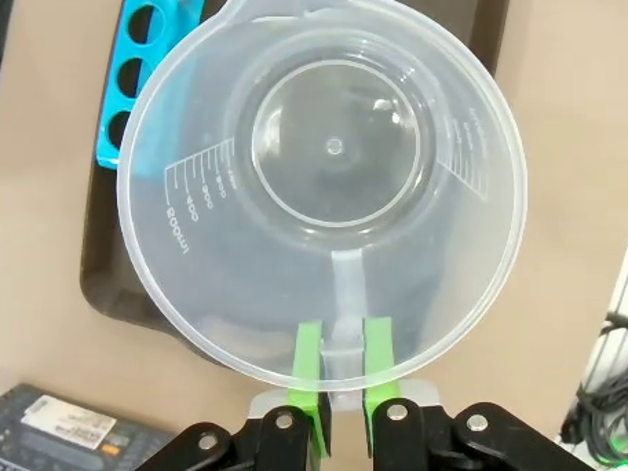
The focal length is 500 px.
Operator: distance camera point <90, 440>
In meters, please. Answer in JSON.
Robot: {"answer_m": 0.399}
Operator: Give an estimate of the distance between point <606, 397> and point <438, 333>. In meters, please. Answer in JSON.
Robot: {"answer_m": 0.608}
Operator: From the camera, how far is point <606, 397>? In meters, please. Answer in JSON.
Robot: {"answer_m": 0.565}
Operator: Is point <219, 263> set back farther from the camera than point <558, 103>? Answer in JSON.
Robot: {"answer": false}
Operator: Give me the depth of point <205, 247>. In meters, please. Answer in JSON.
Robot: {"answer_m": 0.135}
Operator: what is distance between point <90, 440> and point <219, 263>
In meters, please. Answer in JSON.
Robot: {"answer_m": 0.363}
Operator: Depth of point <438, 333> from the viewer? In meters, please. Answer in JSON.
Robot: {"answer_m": 0.116}
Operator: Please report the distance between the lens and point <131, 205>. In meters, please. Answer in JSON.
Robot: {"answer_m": 0.107}
